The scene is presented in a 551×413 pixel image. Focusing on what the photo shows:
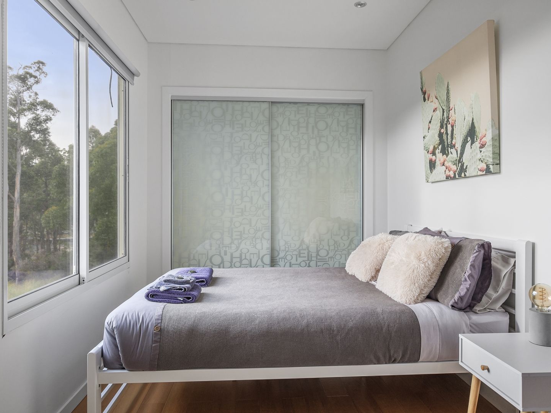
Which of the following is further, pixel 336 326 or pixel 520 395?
pixel 336 326

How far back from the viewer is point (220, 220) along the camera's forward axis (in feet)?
12.7

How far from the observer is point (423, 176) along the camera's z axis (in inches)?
121

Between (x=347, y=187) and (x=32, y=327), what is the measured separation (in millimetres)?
2986

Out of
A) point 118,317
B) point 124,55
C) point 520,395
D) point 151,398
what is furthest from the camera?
point 124,55

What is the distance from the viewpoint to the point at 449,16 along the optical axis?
264 cm

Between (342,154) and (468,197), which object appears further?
(342,154)

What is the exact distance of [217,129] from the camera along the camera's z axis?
3.88 meters

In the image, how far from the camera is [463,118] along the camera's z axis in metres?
2.38

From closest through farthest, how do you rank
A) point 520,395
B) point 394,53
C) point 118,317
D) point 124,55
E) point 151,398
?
point 520,395
point 118,317
point 151,398
point 124,55
point 394,53

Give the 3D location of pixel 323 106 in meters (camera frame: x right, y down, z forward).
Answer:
(0.51, -1.06, 3.95)

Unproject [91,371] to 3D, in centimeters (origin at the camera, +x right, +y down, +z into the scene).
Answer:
(-87, 78, 182)

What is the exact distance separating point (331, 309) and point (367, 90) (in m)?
2.70

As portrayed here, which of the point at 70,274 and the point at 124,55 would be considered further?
the point at 124,55

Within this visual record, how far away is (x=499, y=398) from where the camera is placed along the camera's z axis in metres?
2.06

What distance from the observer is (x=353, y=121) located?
3.98m

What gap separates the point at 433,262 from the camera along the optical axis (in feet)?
6.84

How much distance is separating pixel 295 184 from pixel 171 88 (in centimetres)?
157

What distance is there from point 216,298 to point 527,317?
5.51 ft

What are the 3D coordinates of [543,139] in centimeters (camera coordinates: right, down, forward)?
(129, -32, 177)

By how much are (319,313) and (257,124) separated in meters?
2.43

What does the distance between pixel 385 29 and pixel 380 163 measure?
1292mm

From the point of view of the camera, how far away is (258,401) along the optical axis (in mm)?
2169
